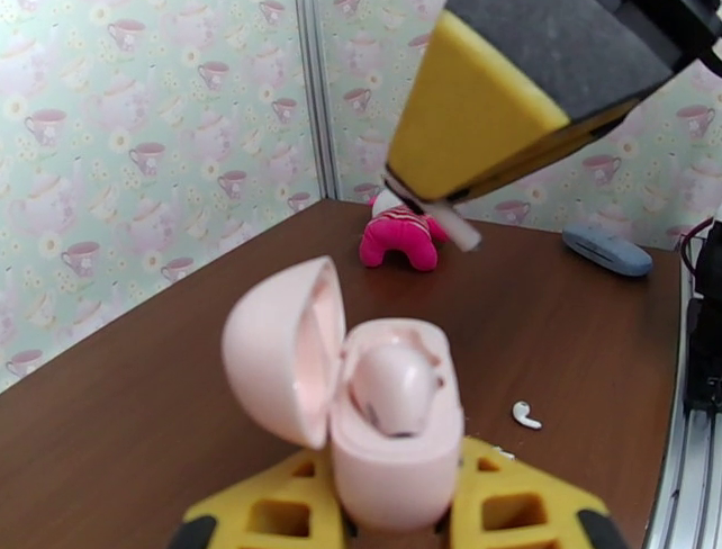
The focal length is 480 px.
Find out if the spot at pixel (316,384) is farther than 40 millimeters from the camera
yes
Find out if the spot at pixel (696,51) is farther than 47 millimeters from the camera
yes
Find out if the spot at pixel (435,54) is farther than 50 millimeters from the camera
yes
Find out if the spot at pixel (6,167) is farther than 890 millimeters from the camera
no
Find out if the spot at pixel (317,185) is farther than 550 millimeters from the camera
yes
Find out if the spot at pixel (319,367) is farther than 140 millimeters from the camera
no
